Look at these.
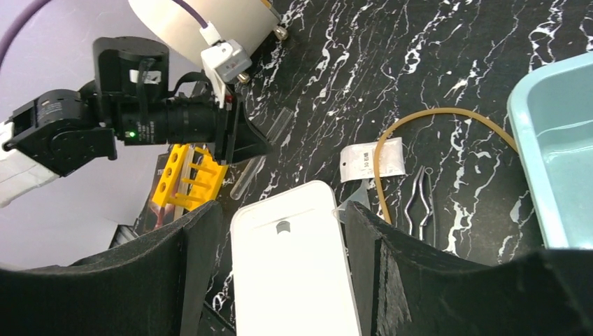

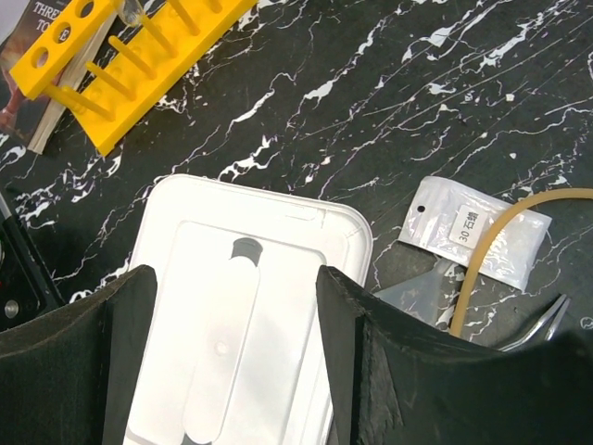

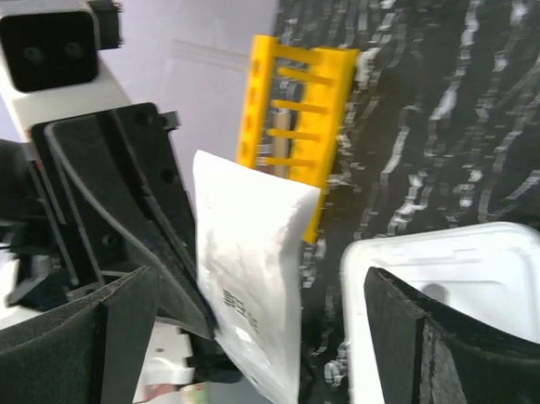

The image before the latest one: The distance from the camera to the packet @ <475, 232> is 30.0 cm.
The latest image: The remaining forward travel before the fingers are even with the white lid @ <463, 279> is 8.8 cm.
